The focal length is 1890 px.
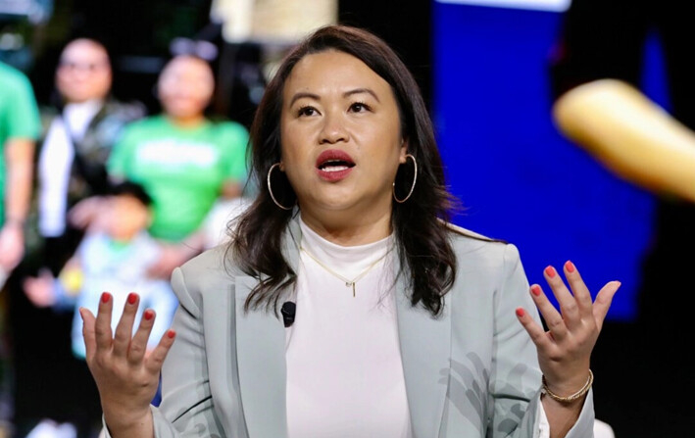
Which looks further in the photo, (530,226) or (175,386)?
(530,226)

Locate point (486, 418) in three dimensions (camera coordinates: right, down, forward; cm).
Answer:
(27, 39, 368)

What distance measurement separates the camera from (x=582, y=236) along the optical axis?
24.6 ft

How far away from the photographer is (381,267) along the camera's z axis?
3887mm

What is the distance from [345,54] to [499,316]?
62 cm

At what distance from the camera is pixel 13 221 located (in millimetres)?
7723

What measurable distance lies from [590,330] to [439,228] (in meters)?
0.86

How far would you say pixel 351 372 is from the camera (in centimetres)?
364

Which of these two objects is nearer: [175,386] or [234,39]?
[175,386]

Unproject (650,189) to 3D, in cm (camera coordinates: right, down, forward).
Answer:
(119, -12, 742)

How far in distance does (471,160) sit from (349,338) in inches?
152

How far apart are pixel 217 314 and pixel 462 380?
0.51 metres

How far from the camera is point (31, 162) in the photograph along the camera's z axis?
775cm

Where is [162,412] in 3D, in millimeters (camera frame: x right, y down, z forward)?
(-356, 371, 3627)

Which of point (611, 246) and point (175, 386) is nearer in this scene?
point (175, 386)

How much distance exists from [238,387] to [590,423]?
2.36 ft

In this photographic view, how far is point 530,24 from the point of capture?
752 cm

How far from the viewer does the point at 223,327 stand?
12.1 feet

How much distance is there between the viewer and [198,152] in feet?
25.5

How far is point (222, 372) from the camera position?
3.64m

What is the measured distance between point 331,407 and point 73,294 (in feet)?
14.2
